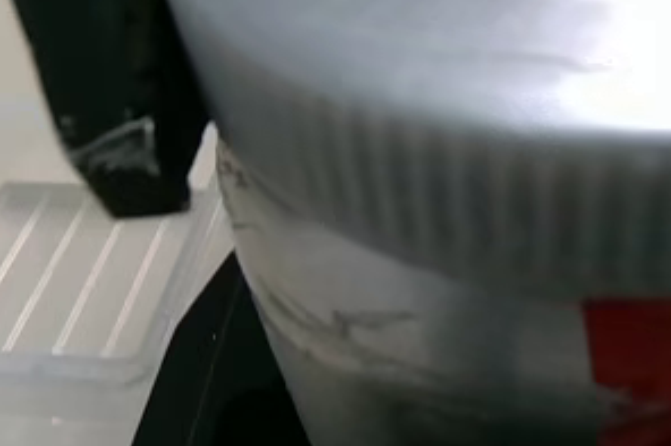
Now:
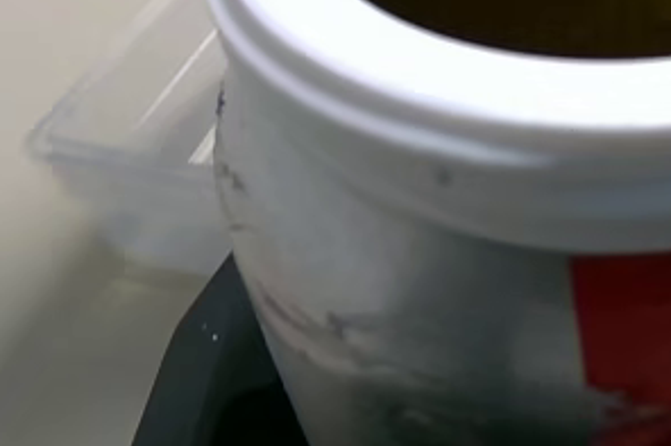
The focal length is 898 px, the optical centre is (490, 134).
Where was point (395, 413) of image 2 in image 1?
on the gripper
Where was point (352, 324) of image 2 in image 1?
on the gripper
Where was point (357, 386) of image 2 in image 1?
on the gripper
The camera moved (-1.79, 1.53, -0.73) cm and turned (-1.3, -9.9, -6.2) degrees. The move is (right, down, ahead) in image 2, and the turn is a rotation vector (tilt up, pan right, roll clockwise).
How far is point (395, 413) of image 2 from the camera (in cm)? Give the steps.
Match in image 1: it moves with the camera, so can't triangulate
Depth by eye ≈ 6.6 cm
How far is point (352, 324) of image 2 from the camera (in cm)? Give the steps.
Match in image 1: it moves with the camera, so can't triangulate
Depth by eye ≈ 6.2 cm
